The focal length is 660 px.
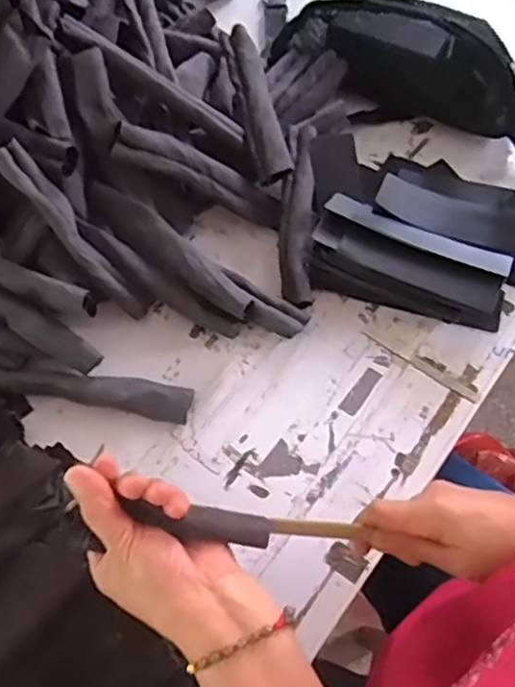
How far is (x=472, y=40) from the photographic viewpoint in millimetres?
682

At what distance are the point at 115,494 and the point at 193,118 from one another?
1.281 ft

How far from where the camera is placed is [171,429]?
1.939 feet

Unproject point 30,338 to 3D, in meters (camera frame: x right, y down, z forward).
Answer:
(-0.200, -0.003, 0.587)

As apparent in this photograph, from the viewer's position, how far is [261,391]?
0.605 meters

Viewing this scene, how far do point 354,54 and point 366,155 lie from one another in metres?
0.107

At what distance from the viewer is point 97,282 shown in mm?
604

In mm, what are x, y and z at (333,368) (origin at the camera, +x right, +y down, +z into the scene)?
(72, 24, 613)

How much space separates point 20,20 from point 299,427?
0.399 metres

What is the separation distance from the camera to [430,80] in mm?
715

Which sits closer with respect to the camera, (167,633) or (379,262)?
(167,633)

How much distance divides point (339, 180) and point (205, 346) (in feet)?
0.714

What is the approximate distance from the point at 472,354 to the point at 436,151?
250 millimetres

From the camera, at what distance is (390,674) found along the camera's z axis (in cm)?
46.4

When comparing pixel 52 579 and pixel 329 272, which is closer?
pixel 52 579

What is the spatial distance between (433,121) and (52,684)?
2.138 feet

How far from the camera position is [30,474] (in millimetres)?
544

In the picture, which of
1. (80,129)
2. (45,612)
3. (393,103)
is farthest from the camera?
(393,103)

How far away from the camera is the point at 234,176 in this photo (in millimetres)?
656

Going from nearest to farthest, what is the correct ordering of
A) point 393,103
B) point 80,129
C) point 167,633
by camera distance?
point 167,633 → point 80,129 → point 393,103

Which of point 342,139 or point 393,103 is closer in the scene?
point 342,139

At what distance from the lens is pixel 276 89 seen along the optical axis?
71.6cm

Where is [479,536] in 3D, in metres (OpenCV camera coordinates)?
(0.144, 0.125, 0.417)
